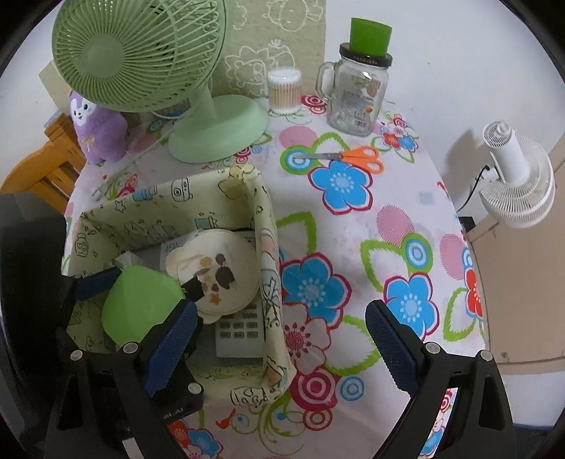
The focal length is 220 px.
- Can you tell how far the spot at pixel (317, 332) is from the camera (centimetres)? Digits only.
= 19.6
- Tell me whether the spot at pixel (457, 162) is closer to the camera than the spot at pixel (452, 308).
= no
- Find the real distance, not the image one, between the spot at pixel (142, 356) and the spot at pixel (452, 308). (Unit: centimetres) Digits only.
= 29.1
- depth of the spot at pixel (164, 403)
(Unit: centimetres) Digits only.
= 8.0
- For my depth test, please say which of the spot at pixel (142, 356) and the spot at pixel (328, 332) is the farther object.
= spot at pixel (328, 332)
- distance from camera to the spot at pixel (227, 214) (centimetres)? Digits only.
= 18.8
